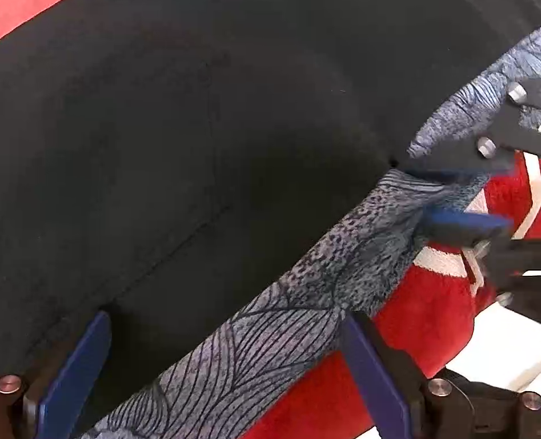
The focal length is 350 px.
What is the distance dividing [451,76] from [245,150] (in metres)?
0.12

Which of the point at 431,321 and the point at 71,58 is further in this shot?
the point at 431,321

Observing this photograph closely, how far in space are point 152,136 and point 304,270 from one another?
75 mm

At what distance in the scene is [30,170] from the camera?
115 millimetres

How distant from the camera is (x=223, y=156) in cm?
12.7

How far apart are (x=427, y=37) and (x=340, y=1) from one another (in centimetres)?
5.1

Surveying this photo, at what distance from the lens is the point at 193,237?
12.2cm

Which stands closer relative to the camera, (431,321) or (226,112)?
(226,112)

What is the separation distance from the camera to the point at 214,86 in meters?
0.13

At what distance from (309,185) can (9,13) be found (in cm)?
20.7

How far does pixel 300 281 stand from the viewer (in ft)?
0.41

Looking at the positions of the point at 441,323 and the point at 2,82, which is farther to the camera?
the point at 441,323

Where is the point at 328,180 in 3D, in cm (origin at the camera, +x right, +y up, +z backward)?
(2.2, 1.5, -13.5)

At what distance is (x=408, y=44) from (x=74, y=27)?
0.531 feet

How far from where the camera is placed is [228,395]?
11.3cm

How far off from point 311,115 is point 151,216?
7.4 cm

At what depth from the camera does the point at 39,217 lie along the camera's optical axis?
0.11 meters

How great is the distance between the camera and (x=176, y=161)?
0.12 meters

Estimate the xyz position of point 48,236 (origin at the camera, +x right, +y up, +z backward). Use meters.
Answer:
(-0.082, -0.006, -0.112)

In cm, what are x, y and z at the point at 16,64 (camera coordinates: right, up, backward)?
(-11.3, 7.2, -11.8)

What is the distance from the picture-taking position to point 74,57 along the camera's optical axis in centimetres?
12.4
